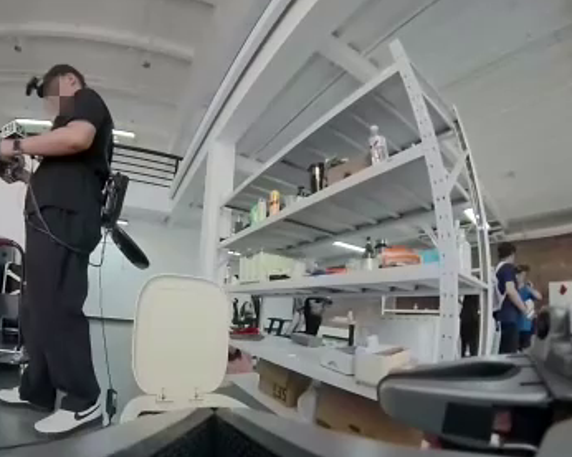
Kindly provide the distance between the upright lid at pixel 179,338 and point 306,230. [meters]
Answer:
1.4 metres
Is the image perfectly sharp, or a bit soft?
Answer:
A bit soft and grainy
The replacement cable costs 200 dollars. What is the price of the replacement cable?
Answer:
The replacement cable costs 200 dollars.
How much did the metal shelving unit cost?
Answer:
The photo can't tell me that.
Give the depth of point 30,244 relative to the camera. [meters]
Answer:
0.6 metres
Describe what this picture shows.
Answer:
A person in dark clothes stands holding a device near a tall metal shelving unit with bottles and boxes on it, with other people in the background of a large room.
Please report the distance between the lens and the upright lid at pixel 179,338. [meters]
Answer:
0.4 metres
